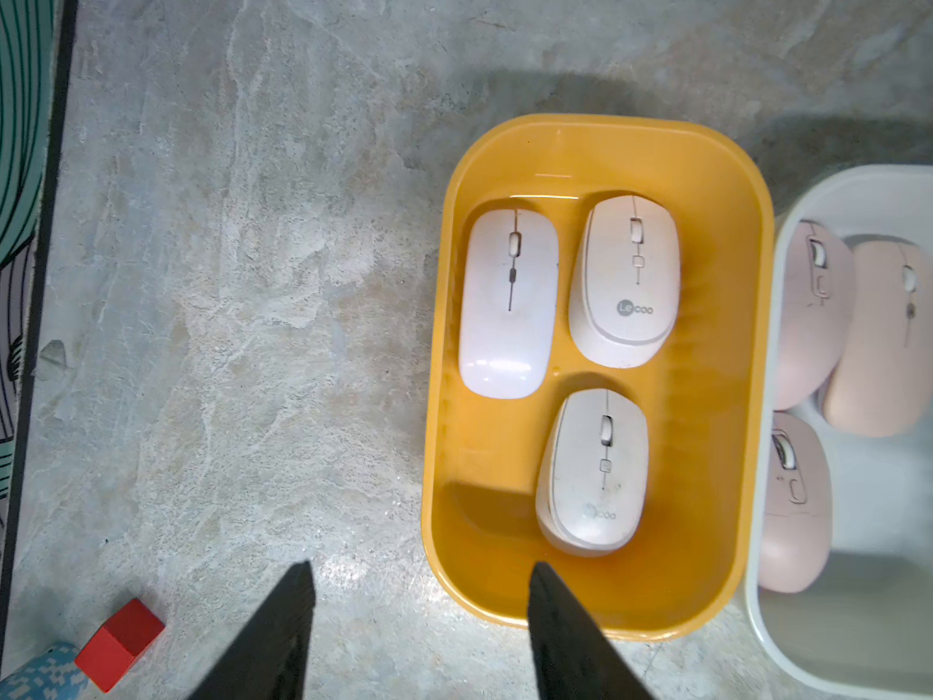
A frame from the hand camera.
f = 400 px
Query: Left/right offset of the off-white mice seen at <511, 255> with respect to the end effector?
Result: 2.2 inches right
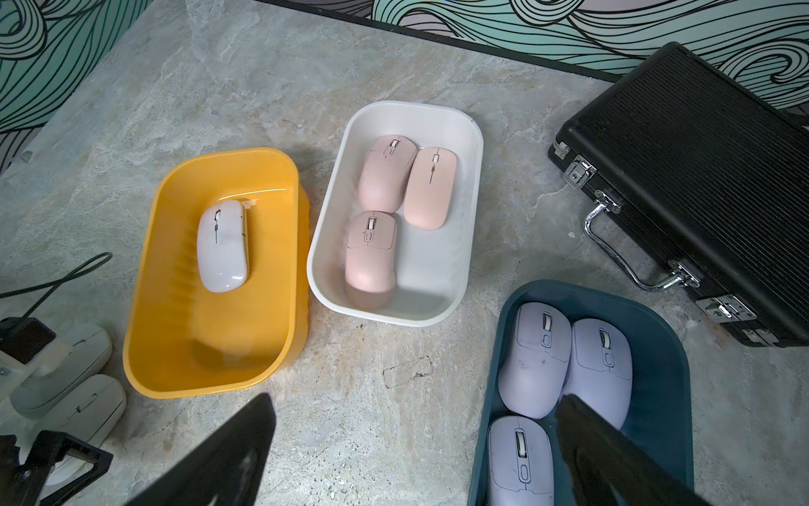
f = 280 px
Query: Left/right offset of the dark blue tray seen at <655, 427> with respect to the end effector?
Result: 8.9 inches right
